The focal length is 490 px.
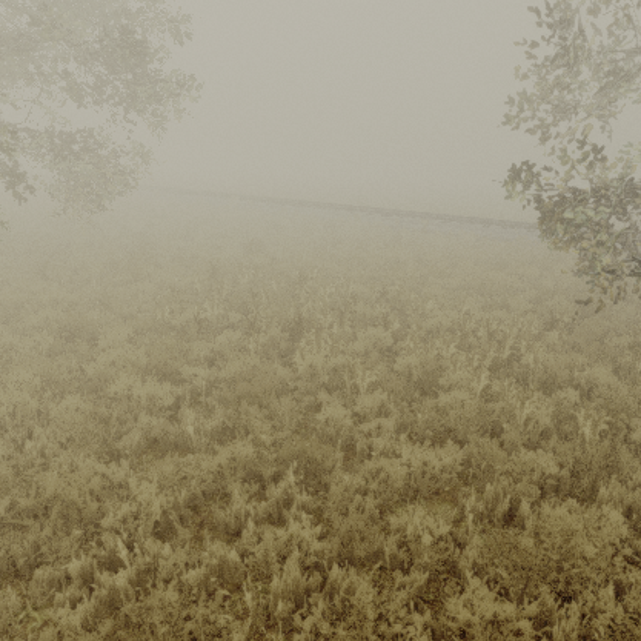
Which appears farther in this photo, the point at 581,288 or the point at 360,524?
the point at 581,288

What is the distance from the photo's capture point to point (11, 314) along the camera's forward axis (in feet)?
35.3

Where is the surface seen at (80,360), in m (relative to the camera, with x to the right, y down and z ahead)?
(-3.71, 0.60, 8.35)

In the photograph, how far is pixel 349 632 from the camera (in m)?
3.67

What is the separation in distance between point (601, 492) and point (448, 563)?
6.26 feet

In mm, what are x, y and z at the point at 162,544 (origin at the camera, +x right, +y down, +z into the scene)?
(-1335, 1936, 4613)

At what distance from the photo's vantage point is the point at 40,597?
444 cm

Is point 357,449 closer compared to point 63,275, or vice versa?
point 357,449

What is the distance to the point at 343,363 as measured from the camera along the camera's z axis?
26.1 feet

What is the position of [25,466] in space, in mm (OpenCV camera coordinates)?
(-3158, 1567, 5918)

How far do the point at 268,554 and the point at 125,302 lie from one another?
8.13 metres

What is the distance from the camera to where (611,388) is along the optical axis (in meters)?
7.16

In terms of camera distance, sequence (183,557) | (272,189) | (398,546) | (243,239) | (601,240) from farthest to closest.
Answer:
(272,189)
(243,239)
(601,240)
(398,546)
(183,557)

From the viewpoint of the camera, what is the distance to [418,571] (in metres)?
4.41

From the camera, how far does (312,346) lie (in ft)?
26.2

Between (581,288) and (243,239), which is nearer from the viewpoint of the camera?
(581,288)

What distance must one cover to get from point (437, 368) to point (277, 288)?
5.21 m

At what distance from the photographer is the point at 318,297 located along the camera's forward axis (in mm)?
10568

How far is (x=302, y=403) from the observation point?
6.81 meters

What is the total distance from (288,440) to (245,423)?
758 millimetres

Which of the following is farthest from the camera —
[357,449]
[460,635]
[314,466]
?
[357,449]

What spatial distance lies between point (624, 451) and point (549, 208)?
585 cm

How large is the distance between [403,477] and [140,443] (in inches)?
128
